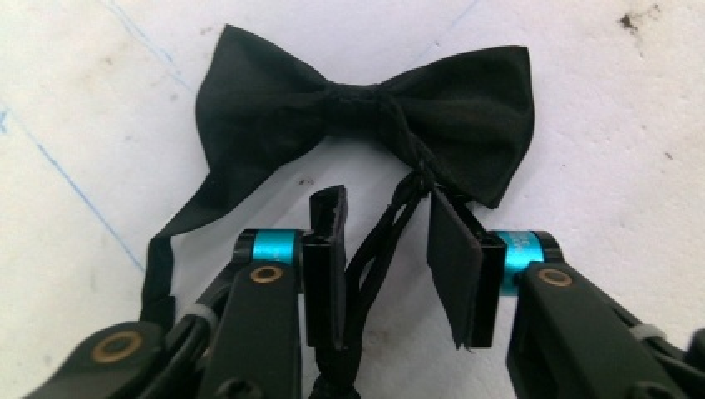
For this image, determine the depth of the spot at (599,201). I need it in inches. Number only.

4.4

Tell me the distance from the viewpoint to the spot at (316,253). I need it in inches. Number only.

2.9

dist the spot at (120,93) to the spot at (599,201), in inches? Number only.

6.6

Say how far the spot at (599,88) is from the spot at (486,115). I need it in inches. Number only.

1.7

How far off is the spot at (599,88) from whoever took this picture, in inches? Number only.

4.5

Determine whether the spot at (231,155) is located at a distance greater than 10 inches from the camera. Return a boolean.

false

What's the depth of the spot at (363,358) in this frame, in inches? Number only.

4.5

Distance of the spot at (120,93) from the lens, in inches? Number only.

5.2

